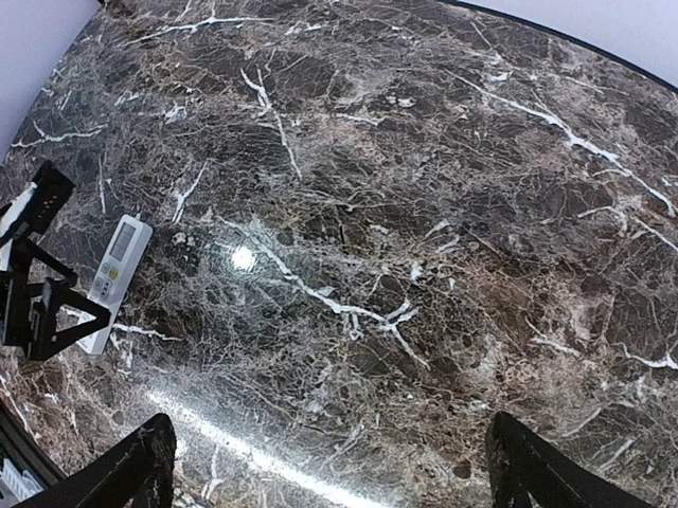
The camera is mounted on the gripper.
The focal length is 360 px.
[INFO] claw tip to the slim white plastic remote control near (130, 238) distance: 12.3 inches
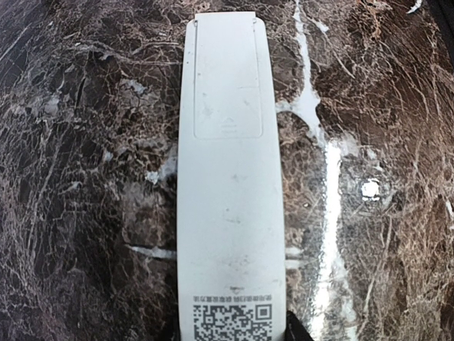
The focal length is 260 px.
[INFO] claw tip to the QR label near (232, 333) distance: 0.7 inches
